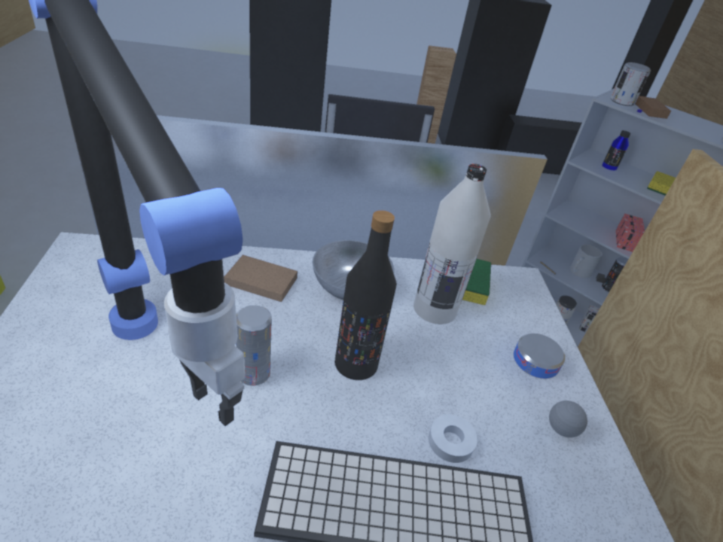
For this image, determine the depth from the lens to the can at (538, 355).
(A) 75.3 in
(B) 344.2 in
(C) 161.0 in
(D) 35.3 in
D
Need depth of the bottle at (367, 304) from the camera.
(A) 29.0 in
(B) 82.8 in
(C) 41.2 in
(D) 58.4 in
A
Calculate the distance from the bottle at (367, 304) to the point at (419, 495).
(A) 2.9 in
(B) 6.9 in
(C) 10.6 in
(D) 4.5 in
C
